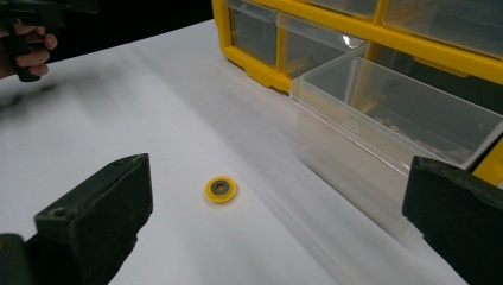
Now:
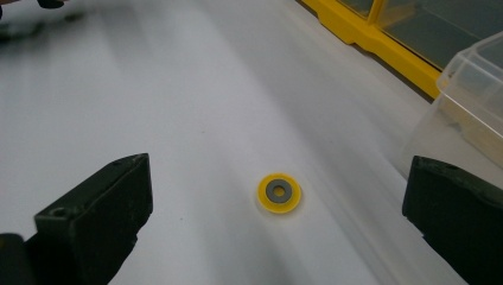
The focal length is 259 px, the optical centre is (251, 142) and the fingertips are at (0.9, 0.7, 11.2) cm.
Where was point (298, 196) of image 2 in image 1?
[234, 189]
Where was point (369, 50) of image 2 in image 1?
[281, 89]
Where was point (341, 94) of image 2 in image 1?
[263, 120]
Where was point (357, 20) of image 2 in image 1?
[270, 71]
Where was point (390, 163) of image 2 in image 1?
[299, 159]
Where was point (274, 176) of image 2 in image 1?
[217, 178]
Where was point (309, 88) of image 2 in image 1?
[240, 119]
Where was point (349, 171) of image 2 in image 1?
[270, 169]
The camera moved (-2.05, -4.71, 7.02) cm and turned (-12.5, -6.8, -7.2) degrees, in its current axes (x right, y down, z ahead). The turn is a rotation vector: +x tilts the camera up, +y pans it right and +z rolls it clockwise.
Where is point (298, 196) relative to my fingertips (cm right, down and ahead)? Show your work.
In image 1: (234, 189)
Lens distortion: small
Without the rotation = (234, 189) rotated by (12.5, 6.8, 7.2) degrees = (263, 132)
Parallax in y = 132 - 196 = -64 px
Pixels from centre = 132 - 142 = -10 px
Depth = (focal length * move down - pixels from centre * move ahead) / parallax = (259 * (-4.71) - (-10) * 7.02) / (-64) = (-1219.89 - (-70.2)) / (-64) = -1149.69 / (-64) = 18.0 cm
Right of the camera = (x - centre x) * depth / focal length = (298 - 251) * 18.0 / 259 = 3.3 cm
Down from the camera = (y - centre y) * depth / focal length = (196 - 142) * 18.0 / 259 = 3.8 cm
From the fingertips = (right, down, depth) - fingertips = (3.3, 3.8, 18.0) - (0.9, 0.7, 11.2) = (2.4, 3.1, 6.8) cm
Would closing now pinch that exact spot? no
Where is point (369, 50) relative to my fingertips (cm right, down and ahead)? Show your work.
In image 1: (281, 89)
Lens distortion: small
Without the rotation = (281, 89) rotated by (12.5, 6.8, 7.2) degrees = (327, 31)
Parallax in x = 327 - 369 = -42 px
Pixels from centre = 327 - 251 = 76 px
Depth = (focal length * move right - pixels from centre * move ahead) / parallax = (259 * (-2.05) - 76 * 7.02) / (-42) = (-530.95 - 533.52) / (-42) = -1064.47 / (-42) = 25.3 cm
Right of the camera = (x - centre x) * depth / focal length = (369 - 251) * 25.3 / 259 = 11.5 cm
Down from the camera = (y - centre y) * depth / focal length = (50 - 142) * 25.3 / 259 = -9.0 cm
From the fingertips = (right, down, depth) - fingertips = (11.5, -9.0, 25.3) - (0.9, 0.7, 11.2) = (10.6, -9.7, 14.1) cm
Would closing now pinch that exact spot? no
